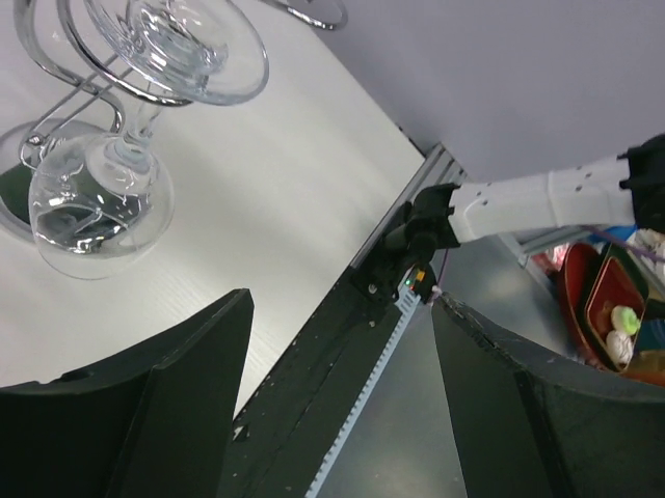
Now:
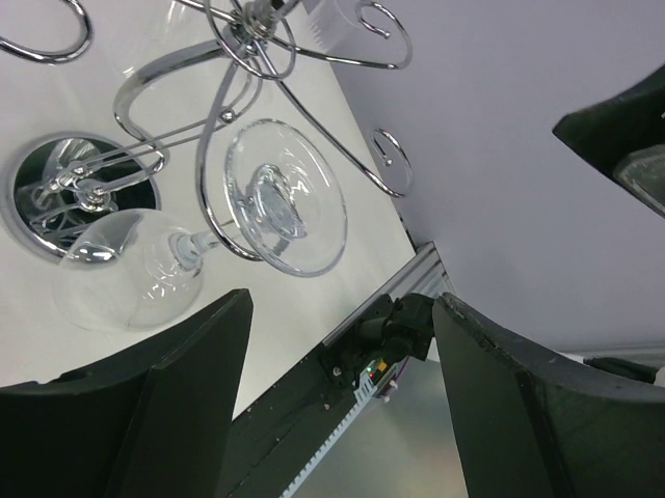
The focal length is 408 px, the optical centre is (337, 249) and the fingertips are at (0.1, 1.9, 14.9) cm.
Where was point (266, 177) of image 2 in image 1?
[152, 22]
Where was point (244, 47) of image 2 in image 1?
out of view
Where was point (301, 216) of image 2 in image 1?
[207, 44]
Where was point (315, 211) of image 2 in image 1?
[217, 37]
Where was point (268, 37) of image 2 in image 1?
out of view
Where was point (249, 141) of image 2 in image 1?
out of view
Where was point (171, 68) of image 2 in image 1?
out of view
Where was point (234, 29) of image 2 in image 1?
out of view
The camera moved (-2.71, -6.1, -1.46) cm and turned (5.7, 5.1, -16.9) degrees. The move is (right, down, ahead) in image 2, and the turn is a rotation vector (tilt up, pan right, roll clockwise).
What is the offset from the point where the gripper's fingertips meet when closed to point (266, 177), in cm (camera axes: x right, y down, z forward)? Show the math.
Same point in image 1: (152, 22)
Lens distortion: small
With the camera's turn undone = (152, 22) rotated by (-5.7, -5.1, 16.9) degrees = (187, 18)
Disparity in y = 18 - 177 = -159 px
Pixels from centre = 18 - 249 = -231 px
Depth = (focal length × move down - pixels from centre × move ahead) / disparity = (408 × (-6.1) - (-231) × (-1.46)) / (-159) = (-2488.8 - 337.26) / (-159) = -2826.06 / (-159) = 17.8 cm
Right of the camera = (x - centre x) × depth / focal length = (266 - 337) × 17.8 / 408 = -3.1 cm
Down from the camera = (y - centre y) × depth / focal length = (177 - 249) × 17.8 / 408 = -3.1 cm
Offset = (right, down, depth) - fingertips = (-3.1, -3.1, 17.8) - (0.1, 1.9, 14.9) = (-3.2, -5.0, 2.9) cm
Between the fingers? no
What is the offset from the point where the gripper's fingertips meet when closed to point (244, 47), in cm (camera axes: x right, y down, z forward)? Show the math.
Same point in image 1: out of view, so can't triangulate
Depth by eye ≈ 20.6 cm
Right of the camera ≈ -4.8 cm
Down from the camera ≈ -10.4 cm
Offset = (right, down, depth) - fingertips = (-4.8, -10.4, 20.6) - (0.1, 1.9, 14.9) = (-4.9, -12.3, 5.7) cm
Between the fingers? no
